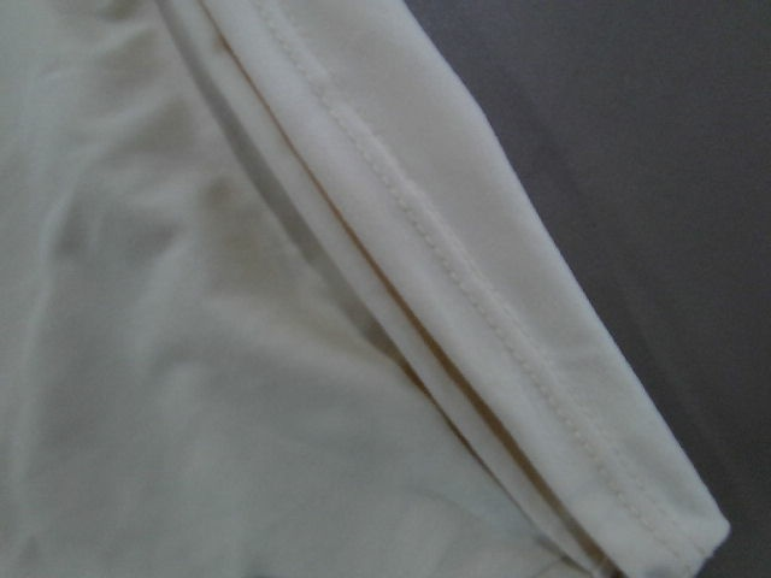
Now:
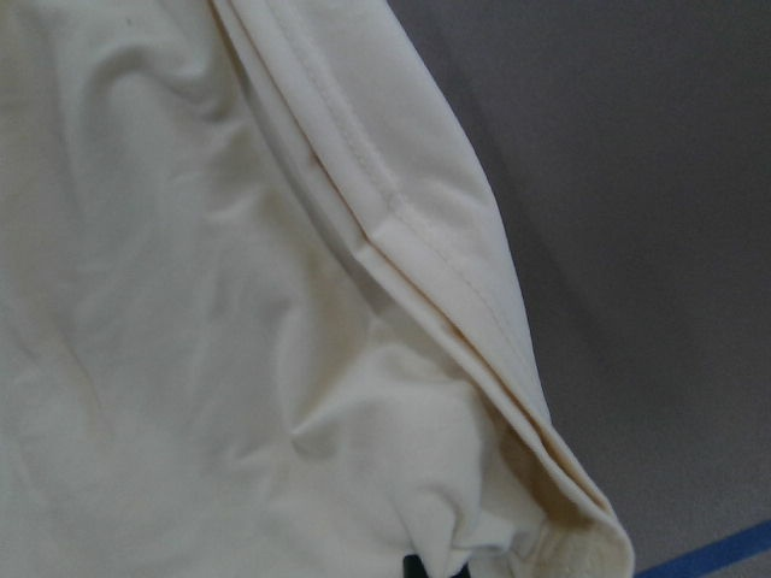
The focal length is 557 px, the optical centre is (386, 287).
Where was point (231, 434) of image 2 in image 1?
out of view
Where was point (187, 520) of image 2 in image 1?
out of view
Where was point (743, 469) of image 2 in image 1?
out of view
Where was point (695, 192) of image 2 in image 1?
out of view
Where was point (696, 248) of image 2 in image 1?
out of view
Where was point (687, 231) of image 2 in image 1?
out of view
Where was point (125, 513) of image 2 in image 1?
out of view
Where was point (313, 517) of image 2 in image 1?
out of view
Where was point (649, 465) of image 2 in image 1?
out of view
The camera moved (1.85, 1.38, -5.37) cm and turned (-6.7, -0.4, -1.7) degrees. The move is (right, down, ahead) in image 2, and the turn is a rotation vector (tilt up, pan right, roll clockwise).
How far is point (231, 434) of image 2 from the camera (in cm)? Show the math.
In image 1: out of view, so can't triangulate
Estimated depth ≈ 21.6 cm
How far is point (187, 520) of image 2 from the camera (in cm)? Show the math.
In image 1: out of view, so can't triangulate
Estimated depth ≈ 22.0 cm
